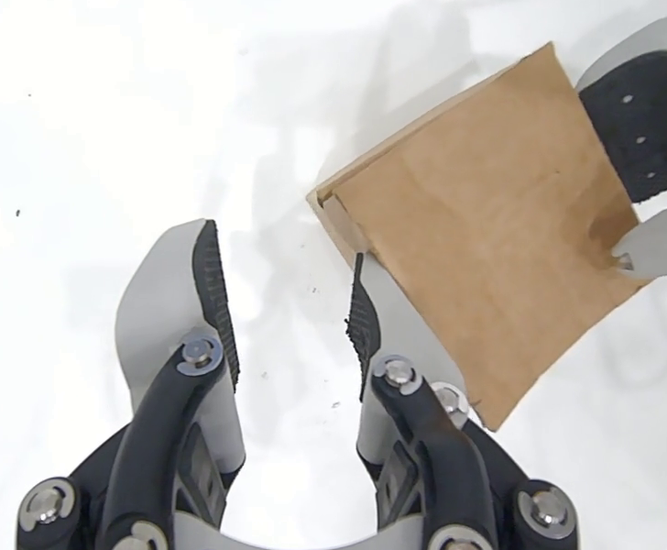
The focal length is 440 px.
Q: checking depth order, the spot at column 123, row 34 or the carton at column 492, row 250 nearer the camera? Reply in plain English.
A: Should be the carton at column 492, row 250.
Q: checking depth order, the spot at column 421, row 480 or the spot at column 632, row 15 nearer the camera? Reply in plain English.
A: Should be the spot at column 421, row 480.
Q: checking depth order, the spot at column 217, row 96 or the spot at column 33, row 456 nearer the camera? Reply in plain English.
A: Should be the spot at column 217, row 96.
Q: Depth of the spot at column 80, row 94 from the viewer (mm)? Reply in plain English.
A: I'd say 196 mm.
